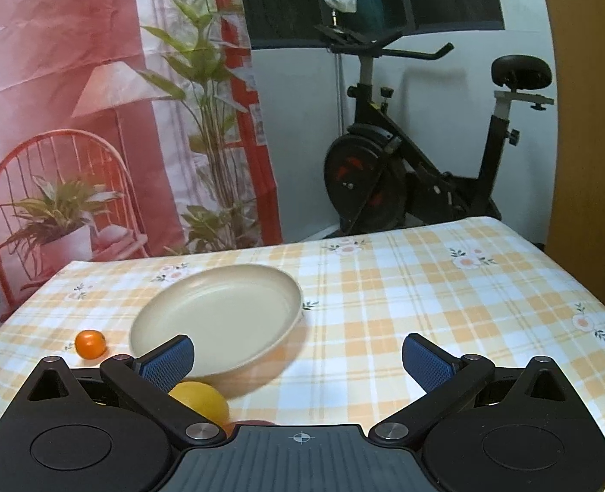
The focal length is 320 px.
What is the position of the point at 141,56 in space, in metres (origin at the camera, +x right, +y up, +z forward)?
(-0.416, 0.502, 0.657)

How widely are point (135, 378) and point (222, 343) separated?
0.250 m

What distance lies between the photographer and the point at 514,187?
1.093 m

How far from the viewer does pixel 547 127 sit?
885 millimetres

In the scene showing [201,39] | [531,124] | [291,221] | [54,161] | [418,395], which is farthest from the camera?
[291,221]

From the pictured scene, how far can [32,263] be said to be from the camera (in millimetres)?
553

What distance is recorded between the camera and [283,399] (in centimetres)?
24.2

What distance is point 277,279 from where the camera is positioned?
1.243ft

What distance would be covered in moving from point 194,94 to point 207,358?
2.581 ft

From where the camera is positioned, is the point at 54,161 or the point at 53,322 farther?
the point at 54,161

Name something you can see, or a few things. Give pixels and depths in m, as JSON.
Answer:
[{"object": "yellow fruit", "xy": [202, 402], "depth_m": 0.191}]

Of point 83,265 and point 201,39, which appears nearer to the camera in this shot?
point 83,265

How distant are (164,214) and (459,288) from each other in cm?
76.0

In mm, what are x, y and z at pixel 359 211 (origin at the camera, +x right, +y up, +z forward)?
(259, 157, 1450)

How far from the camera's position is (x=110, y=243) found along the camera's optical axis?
28.17 inches

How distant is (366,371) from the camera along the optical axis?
0.256 m

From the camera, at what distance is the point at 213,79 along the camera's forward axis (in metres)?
0.849

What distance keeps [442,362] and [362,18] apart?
1.879 m
